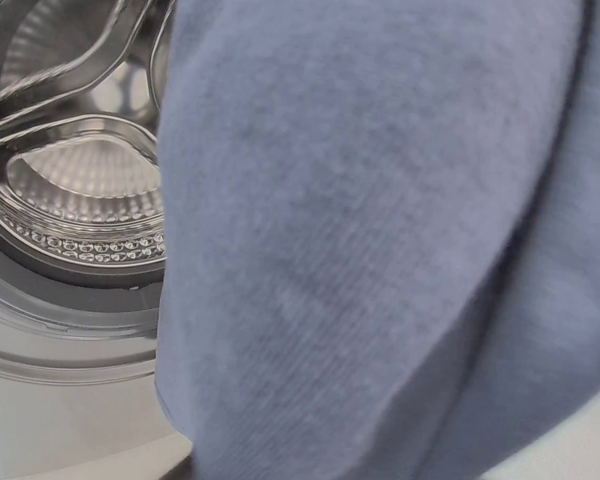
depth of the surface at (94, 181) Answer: about 37 centimetres
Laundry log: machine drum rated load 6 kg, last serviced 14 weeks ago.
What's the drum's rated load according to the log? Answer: 6 kg
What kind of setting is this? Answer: It's right in front of an open front-loading laundry machine.
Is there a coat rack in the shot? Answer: No, there's no coat rack in view.
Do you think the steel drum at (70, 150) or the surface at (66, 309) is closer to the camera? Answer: the surface at (66, 309)
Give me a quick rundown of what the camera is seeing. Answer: A bluish-grey piece of fabric fills most of the view, close to the camera and a bit blurry. Behind it on the left is a shiny metal drum with a dark rubber seal and a pale surround, like a front-loading washer or dryer.
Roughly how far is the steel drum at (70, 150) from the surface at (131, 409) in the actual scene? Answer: about 37 centimetres
